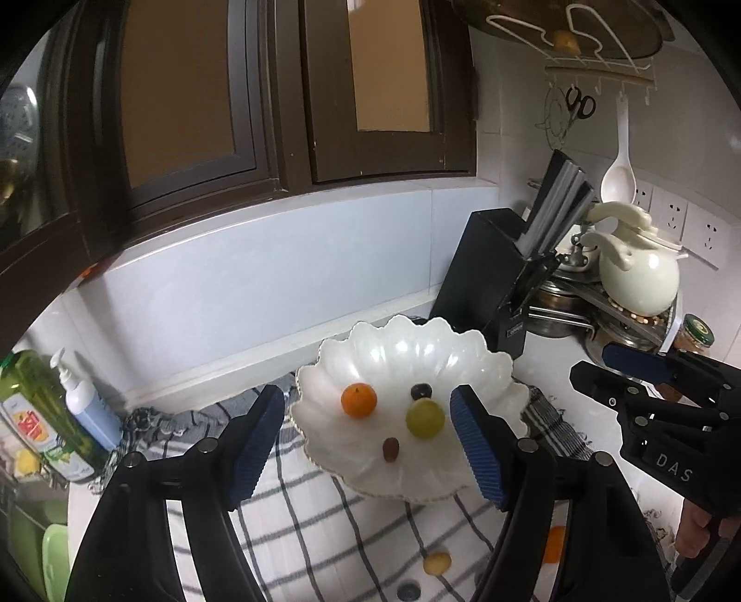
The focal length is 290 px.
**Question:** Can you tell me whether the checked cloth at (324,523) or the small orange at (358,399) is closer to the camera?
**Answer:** Should be the checked cloth.

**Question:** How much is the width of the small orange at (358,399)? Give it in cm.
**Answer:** Somewhere near 4.5 cm.

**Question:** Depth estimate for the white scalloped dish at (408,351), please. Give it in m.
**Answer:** Looks like 0.419 m.

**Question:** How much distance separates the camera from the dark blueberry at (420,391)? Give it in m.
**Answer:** The dark blueberry at (420,391) sits about 0.358 m away.

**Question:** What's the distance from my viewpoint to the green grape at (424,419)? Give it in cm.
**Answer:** Roughly 30.4 cm.

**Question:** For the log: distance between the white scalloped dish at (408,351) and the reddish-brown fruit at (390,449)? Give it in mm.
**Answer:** I get 159 mm.

